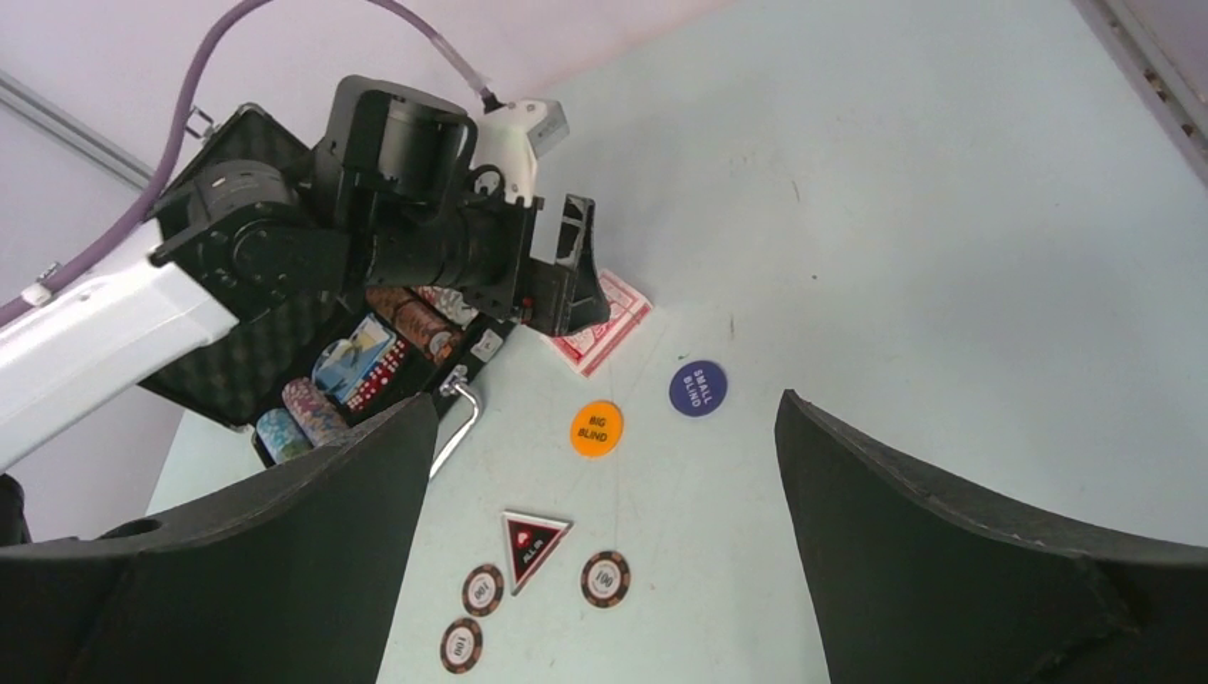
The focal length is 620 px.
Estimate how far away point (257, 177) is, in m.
0.325
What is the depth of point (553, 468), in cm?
52.3
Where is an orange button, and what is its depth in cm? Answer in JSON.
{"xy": [597, 426], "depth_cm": 52.1}
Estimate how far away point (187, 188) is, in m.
0.328
